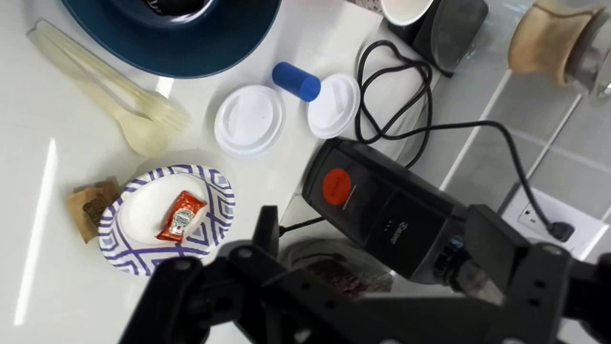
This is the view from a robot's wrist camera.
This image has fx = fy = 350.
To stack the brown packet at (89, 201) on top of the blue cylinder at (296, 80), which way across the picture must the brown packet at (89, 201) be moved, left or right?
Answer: right
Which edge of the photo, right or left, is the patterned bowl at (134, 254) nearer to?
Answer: left
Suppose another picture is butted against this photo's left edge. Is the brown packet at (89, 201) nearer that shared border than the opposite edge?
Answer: yes
